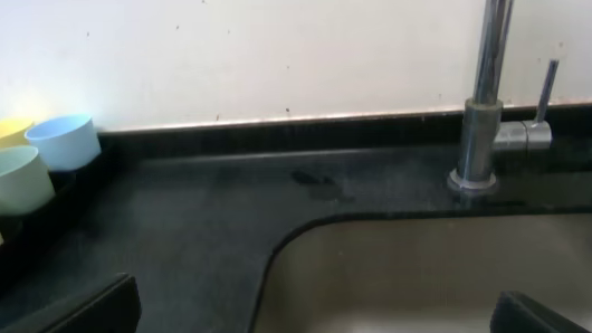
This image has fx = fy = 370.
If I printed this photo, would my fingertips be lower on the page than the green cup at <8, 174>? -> yes
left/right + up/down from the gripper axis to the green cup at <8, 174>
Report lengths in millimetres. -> left 321 mm; down 102 mm
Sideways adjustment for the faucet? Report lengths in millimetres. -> right 172 mm
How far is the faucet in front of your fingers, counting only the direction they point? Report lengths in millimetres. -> approximately 280 mm
